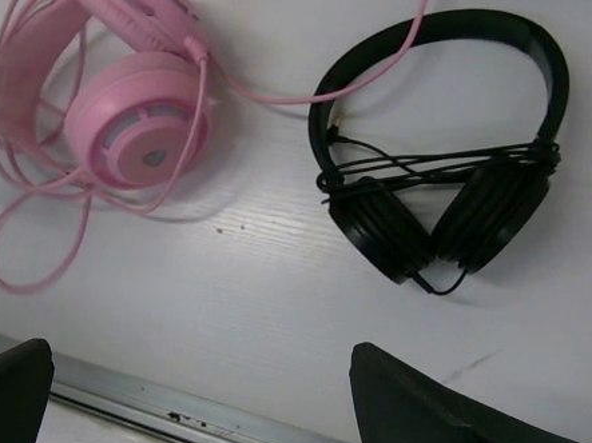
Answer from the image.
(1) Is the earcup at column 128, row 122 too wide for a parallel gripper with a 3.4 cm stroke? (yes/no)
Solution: Yes
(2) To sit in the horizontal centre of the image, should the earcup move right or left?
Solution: right
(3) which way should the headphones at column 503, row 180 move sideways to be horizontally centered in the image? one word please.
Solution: left
